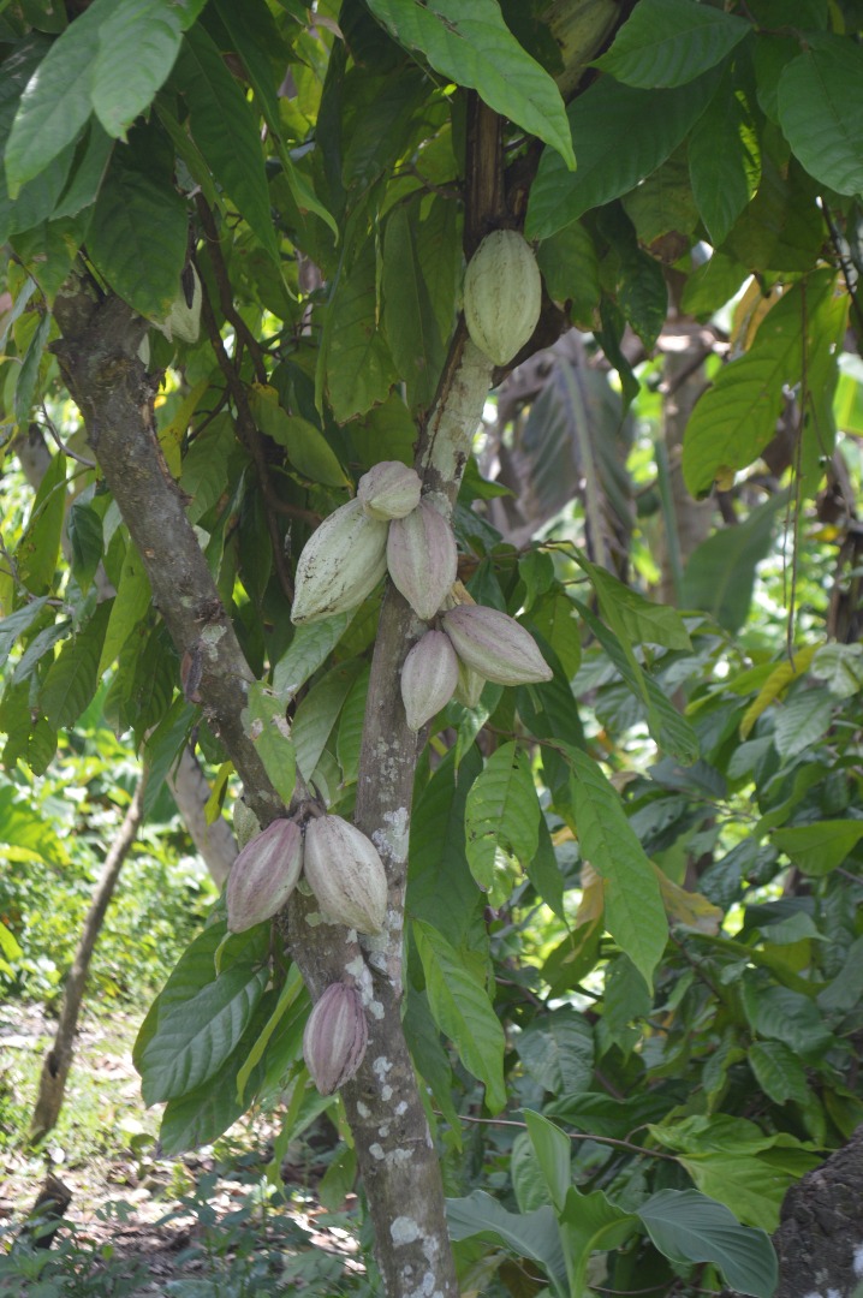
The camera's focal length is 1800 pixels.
the cluster of cacao pods at (321, 865) depth estimate = 6.4 ft
viewer distance to the cacao pod at (503, 295) = 6.7 ft
viewer distance to the point at (386, 340) = 7.7 ft
the green leaf at (618, 867) z distance from camera = 7.4 ft
distance from the cacao pod at (503, 295) to the green leaf at (618, 867) = 2.4 ft
depth of the point at (112, 326) = 6.6 ft
